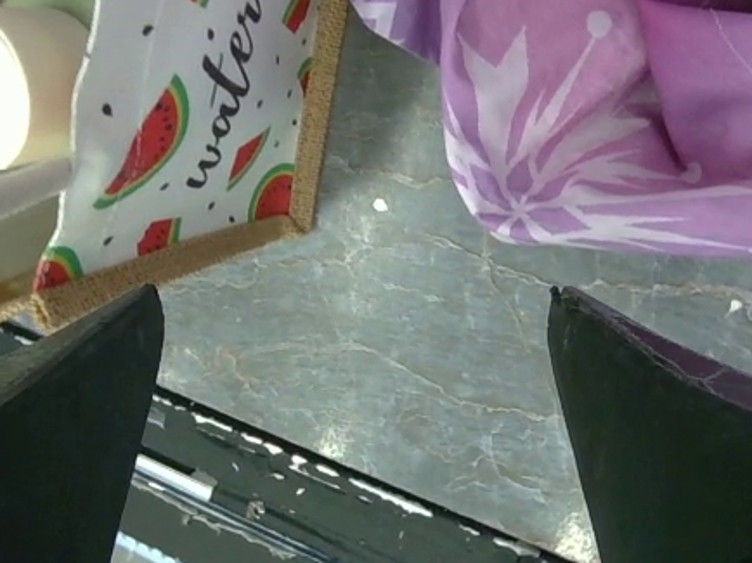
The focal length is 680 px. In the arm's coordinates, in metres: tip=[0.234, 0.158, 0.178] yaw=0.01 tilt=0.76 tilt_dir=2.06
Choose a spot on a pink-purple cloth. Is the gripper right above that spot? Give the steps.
Pink-purple cloth: pixel (643, 103)
Where the gripper would land: (468, 220)
Offset right in the image ≈ 0.054 m
Offset up in the image ≈ 0.041 m
Image right, in the arm's axes = (cos(yaw), sin(yaw)) = (cos(0.01), sin(0.01)) = (1.000, 0.010)
Image up, in the arm's axes = (-sin(yaw), cos(yaw)) = (-0.010, 1.000)
Move = offset right · image right + offset up · image up = 0.054 · (1.000, 0.010) + 0.041 · (-0.010, 1.000) = (0.054, 0.042) m
Target = tip + move = (0.234, 0.158) + (0.054, 0.042) = (0.288, 0.200) m
Distance to move = √(0.054² + 0.042²) = 0.068 m
Lined up (within 0.02 m)? 0.068 ≥ 0.02, so no
